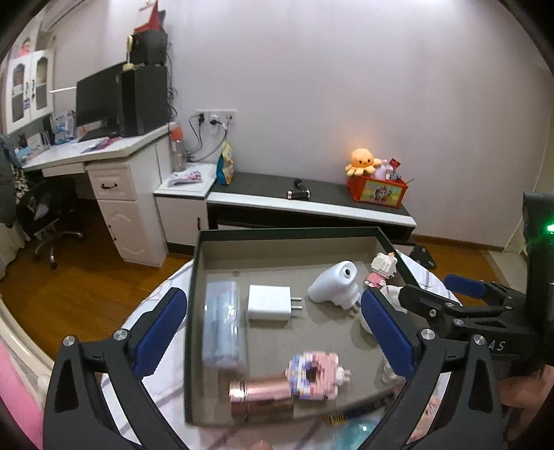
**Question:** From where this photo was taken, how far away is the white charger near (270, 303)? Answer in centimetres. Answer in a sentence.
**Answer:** The distance between the lens and the white charger near (270, 303) is 23.3 cm.

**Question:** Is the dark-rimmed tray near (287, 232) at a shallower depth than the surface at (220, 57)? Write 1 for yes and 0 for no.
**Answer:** 1

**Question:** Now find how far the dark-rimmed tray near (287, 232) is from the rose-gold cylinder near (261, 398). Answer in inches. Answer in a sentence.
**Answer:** A string stretched from the rose-gold cylinder near (261, 398) to the dark-rimmed tray near (287, 232) would measure 8.4 in.

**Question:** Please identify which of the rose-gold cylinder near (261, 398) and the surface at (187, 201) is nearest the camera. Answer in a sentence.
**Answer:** Of the rose-gold cylinder near (261, 398) and the surface at (187, 201), nearest the camera position is the rose-gold cylinder near (261, 398).

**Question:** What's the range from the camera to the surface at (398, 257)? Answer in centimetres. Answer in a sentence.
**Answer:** The surface at (398, 257) is at a depth of 26.9 cm.

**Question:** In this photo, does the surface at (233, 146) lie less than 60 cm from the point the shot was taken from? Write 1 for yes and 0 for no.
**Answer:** 0

